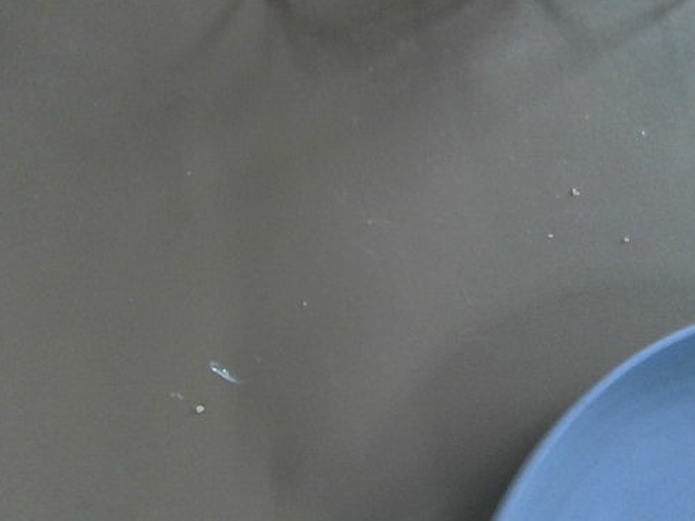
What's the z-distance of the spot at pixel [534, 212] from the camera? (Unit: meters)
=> 0.210 m
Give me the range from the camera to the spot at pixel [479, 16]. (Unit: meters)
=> 0.216 m
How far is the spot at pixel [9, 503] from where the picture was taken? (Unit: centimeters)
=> 16.6 cm
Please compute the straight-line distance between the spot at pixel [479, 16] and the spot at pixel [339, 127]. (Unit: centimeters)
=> 6.4 cm
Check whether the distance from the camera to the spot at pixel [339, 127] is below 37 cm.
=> yes
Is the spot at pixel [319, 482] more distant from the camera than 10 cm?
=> yes
